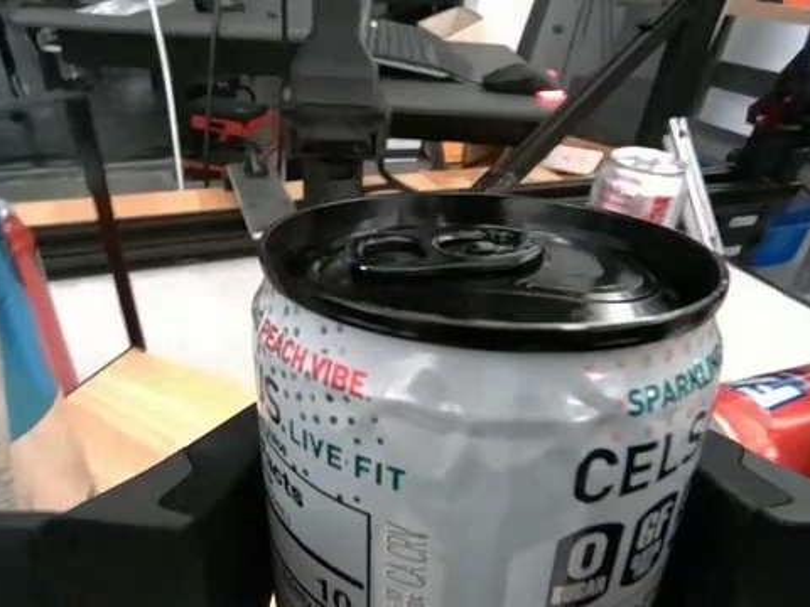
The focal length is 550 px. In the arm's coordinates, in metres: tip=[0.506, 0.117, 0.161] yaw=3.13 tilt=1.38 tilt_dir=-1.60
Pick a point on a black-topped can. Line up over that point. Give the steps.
Black-topped can: pixel (488, 363)
Going straight down, the gripper lands at: (433, 404)
Offset right in the image ≈ -0.002 m
Offset up in the image ≈ -0.045 m, ignoring height (the point only appears above the landing spot because of the viewpoint)
Image right, in the arm's axes = (cos(yaw), sin(yaw)) = (cos(3.13), sin(3.13)) = (-1.000, 0.012)
Image up, in the arm's axes = (-sin(yaw), cos(yaw)) = (-0.012, -1.000)
Move = offset right × image right + offset up × image up = -0.002 × (-1.000, 0.012) + (-0.045) × (-0.012, -1.000) = (0.003, 0.045) m
Target = tip + move = (0.506, 0.117) + (0.003, 0.045) = (0.509, 0.162) m
Distance to move = √(0.003² + 0.045²) = 0.045 m
Lined up already (within 0.02 m)? 0.045 ≥ 0.02, so no
